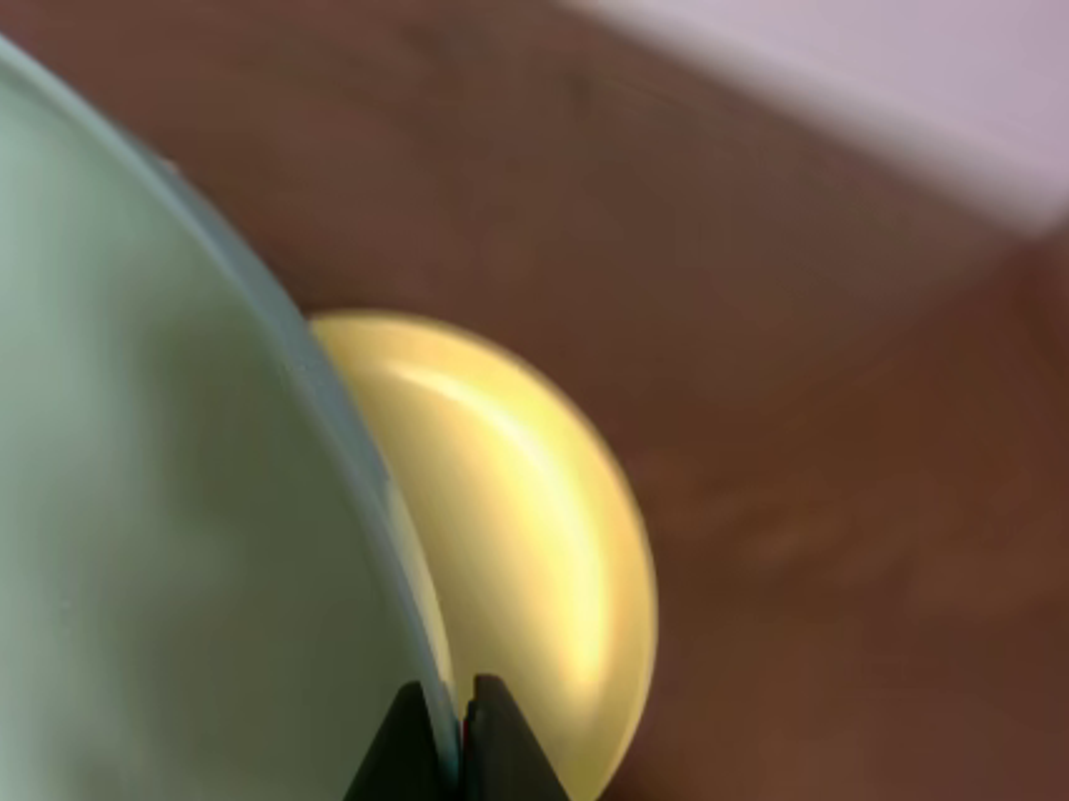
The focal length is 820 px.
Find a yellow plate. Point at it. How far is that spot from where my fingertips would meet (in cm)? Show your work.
Where the fingertips would meet: pixel (429, 745), depth ≈ 9.5 cm
Yellow plate: pixel (506, 476), depth ≈ 28.5 cm
Forward = object depth − fingertip depth = 28.5 − 9.5 = 19.0 cm
Right of the fingertips ≈ 2.7 cm
Down from the fingertips ≈ -2.5 cm
Straight-line distance = √(forward² + right² + down²) = √(19.0² + 2.7² + (-2.5)²) = 19.4 cm
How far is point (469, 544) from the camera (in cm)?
27.6
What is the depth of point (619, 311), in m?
0.384
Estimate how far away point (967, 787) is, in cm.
34.7
